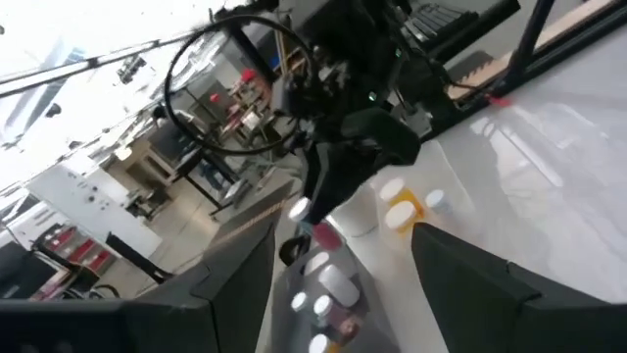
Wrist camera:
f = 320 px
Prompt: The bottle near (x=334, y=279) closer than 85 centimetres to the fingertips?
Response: Yes

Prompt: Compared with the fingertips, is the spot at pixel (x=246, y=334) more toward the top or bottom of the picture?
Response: Bottom

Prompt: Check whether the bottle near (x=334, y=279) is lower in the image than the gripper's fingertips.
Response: Yes

